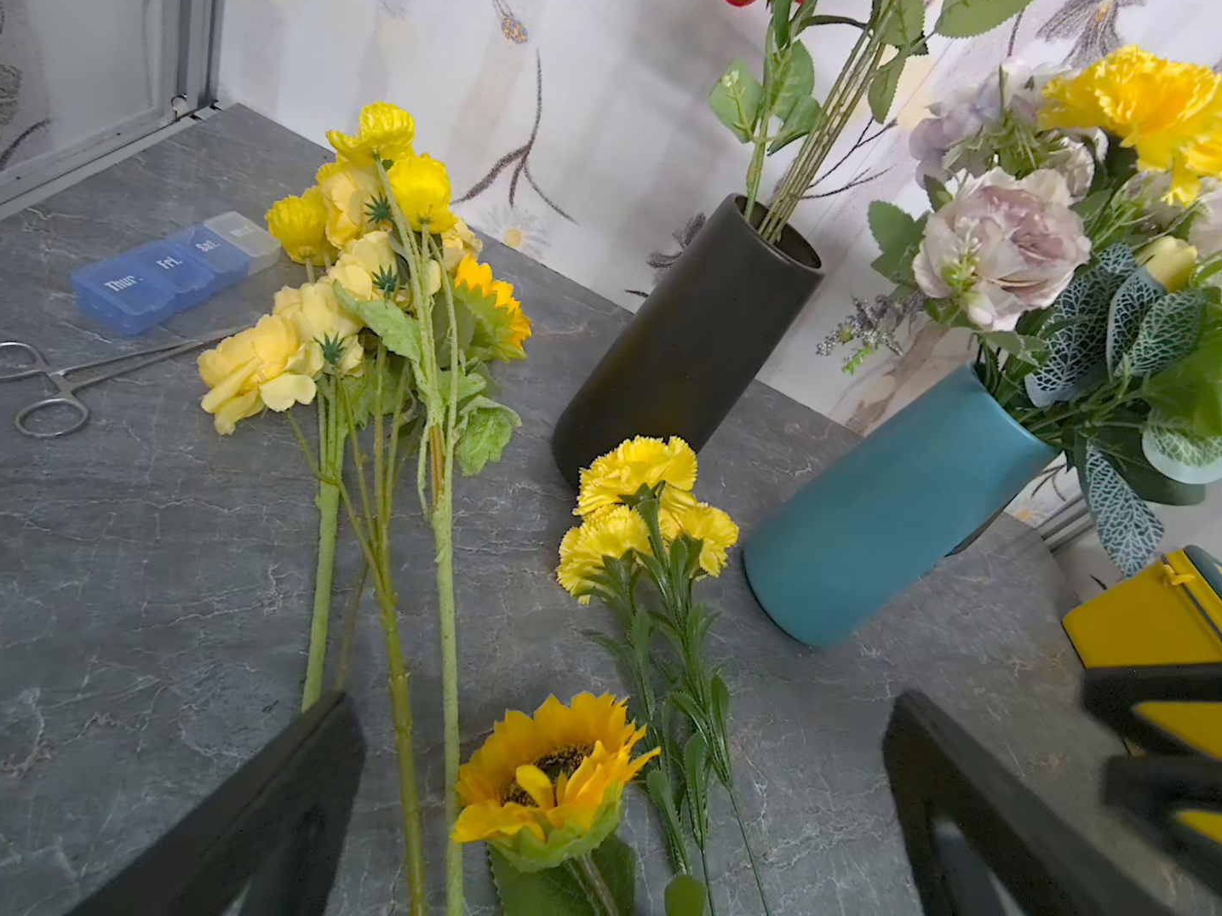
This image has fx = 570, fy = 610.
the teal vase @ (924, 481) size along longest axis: 19.8 cm
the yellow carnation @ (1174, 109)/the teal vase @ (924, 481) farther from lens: The teal vase
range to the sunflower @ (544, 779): 22.8 cm
